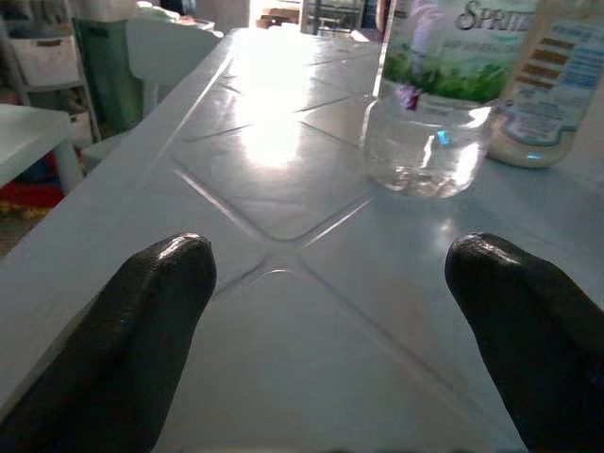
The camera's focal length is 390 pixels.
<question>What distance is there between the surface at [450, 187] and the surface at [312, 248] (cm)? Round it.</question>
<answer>8</answer>
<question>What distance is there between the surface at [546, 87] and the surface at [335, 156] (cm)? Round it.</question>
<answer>13</answer>
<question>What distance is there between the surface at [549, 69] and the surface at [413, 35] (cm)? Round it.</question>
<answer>11</answer>
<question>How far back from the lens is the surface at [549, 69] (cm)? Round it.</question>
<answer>21</answer>
